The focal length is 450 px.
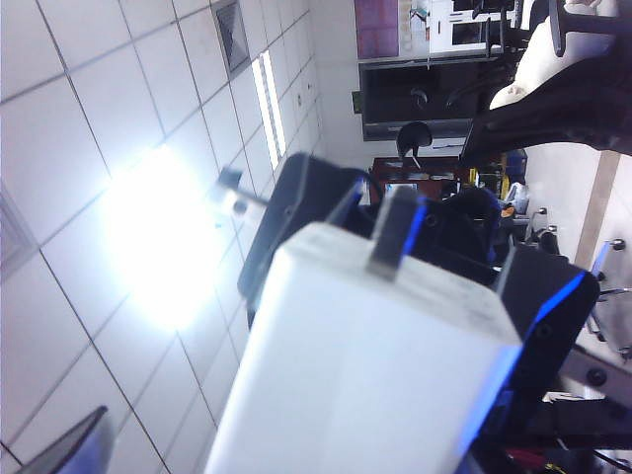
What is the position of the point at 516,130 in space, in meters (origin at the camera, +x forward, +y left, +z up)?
(1.720, -0.744, 0.400)

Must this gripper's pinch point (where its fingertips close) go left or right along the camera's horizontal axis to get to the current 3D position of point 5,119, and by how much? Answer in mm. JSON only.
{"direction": "left", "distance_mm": 1357}

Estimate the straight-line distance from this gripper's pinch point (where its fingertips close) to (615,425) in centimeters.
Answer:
43.4

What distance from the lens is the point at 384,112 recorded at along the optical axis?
6.153 metres

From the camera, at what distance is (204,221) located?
140.45 inches

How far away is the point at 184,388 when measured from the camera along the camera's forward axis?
3373 millimetres

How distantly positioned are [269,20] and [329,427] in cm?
526.7

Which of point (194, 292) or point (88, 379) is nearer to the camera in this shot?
point (88, 379)

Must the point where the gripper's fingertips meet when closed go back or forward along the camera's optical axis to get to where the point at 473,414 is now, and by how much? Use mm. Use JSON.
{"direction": "back", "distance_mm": 19}

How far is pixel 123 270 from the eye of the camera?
105.84 inches

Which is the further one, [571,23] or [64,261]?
[64,261]

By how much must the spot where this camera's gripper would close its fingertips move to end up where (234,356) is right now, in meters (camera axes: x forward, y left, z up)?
(4.056, 0.796, -1.084)

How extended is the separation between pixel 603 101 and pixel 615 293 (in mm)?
1440

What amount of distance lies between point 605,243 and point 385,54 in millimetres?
4208

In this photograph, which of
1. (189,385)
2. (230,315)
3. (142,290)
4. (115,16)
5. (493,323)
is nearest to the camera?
(493,323)

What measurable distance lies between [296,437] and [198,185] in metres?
3.540

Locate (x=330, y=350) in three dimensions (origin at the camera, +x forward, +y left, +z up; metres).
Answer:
(0.080, -0.002, -0.020)

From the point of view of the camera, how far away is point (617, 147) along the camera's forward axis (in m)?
1.673

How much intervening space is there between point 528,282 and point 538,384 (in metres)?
0.042

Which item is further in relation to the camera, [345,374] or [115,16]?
[115,16]

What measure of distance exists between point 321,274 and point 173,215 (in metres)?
3.254

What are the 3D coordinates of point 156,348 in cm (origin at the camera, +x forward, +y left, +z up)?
(303.1, 111.1, -75.6)

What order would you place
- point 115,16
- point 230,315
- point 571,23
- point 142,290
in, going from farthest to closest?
point 230,315 > point 142,290 > point 115,16 > point 571,23

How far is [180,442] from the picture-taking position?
3.343m

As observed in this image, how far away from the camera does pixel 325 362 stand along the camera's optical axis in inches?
3.18

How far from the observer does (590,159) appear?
2.969 metres

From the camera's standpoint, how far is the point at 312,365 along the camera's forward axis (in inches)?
3.21
